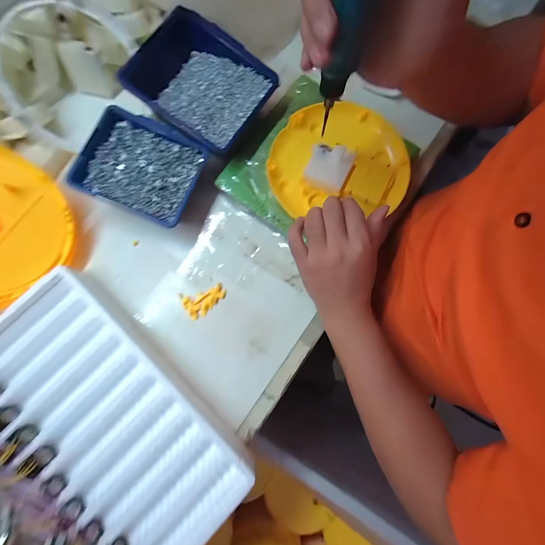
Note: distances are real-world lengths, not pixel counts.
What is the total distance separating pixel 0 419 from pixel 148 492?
190mm

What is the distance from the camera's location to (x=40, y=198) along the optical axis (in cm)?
33.0

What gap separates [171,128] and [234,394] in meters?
0.355

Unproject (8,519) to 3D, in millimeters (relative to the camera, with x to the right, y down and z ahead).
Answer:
(-272, 255, 268)

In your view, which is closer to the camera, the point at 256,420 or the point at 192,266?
the point at 256,420

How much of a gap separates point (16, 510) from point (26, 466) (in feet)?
0.128

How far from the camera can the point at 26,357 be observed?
1.048ft

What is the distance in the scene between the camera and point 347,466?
472mm

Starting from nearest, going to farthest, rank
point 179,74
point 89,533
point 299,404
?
point 89,533 < point 179,74 < point 299,404

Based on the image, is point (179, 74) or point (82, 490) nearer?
point (82, 490)

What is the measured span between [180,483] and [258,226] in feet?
1.082

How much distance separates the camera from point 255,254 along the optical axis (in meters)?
0.365

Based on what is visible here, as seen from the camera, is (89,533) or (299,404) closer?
(89,533)

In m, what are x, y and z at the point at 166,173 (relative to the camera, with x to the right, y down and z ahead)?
(-0.140, -0.132, 0.345)

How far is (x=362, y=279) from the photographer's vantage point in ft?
0.917

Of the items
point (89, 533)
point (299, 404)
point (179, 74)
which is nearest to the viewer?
point (89, 533)

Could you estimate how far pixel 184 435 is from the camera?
313 mm

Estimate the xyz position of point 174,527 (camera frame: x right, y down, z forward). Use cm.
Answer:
(-11.2, 29.1, 29.7)

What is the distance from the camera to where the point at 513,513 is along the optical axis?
183mm

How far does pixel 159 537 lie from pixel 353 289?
34.8 centimetres

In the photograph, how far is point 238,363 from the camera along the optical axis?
34.0 cm

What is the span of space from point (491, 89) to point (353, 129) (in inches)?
6.03

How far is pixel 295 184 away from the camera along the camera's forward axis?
1.191 feet
